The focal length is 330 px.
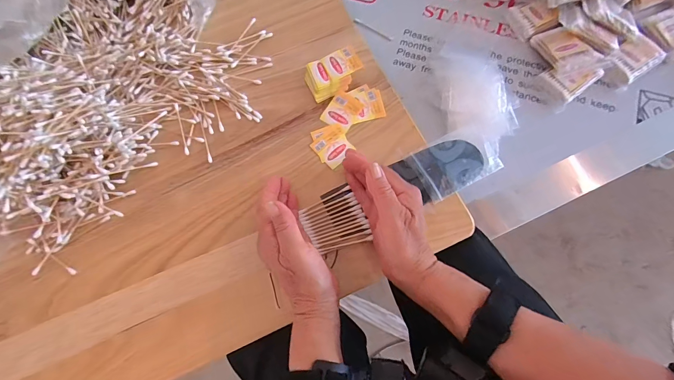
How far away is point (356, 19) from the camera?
51.3 cm

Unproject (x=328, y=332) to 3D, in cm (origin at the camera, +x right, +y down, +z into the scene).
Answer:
(-0.8, 12.1, 28.2)

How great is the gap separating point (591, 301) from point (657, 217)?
31.4cm

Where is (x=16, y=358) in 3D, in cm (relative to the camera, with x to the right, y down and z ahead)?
(-33.4, 17.4, 33.2)

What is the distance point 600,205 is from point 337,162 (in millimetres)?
870

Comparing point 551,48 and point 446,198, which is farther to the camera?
point 551,48

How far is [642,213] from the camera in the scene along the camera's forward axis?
91.8cm

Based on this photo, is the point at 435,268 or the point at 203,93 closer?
the point at 435,268

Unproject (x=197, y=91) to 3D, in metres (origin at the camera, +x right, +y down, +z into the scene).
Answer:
(-0.180, -0.127, 0.410)

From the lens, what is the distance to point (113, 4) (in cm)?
43.3

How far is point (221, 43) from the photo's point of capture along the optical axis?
43.0cm

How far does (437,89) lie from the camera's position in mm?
470

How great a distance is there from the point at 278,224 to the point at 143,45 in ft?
1.037

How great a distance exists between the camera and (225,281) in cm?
35.0

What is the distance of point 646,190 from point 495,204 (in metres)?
0.632

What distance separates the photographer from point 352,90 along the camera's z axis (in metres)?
0.422

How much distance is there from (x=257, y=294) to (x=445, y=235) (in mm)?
217

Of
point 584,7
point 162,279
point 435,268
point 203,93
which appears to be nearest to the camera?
point 435,268

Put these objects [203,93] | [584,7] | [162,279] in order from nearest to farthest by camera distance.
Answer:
1. [162,279]
2. [203,93]
3. [584,7]

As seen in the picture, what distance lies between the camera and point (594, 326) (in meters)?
0.834

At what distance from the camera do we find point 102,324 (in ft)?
1.129

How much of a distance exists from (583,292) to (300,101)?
885mm
